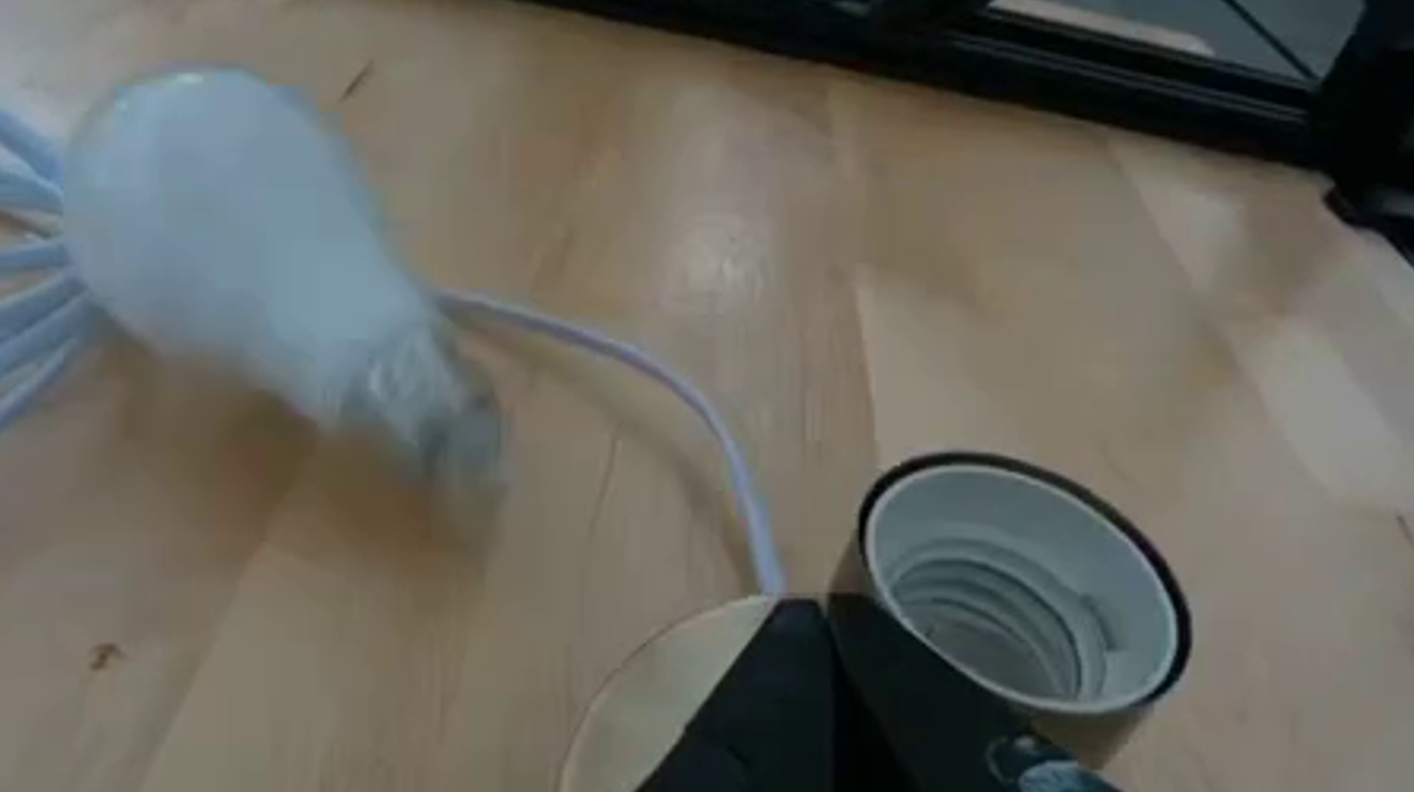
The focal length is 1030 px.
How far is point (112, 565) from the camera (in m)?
0.188
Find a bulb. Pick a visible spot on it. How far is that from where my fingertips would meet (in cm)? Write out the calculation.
Where the fingertips would meet: at (824, 641), depth: about 11.0 cm
Bulb: at (233, 258), depth: about 18.9 cm
Forward = object depth - fingertip depth = 18.9 - 11.0 = 7.9 cm
Right of the fingertips: about -10.2 cm
Down from the fingertips: about -5.7 cm
Straight-line distance = sqrt(forward^2 + right^2 + down^2) = sqrt(7.9^2 + (-10.2)^2 + (-5.7)^2) = 14.1 cm
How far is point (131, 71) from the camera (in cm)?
32.7
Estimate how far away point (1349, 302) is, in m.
0.381
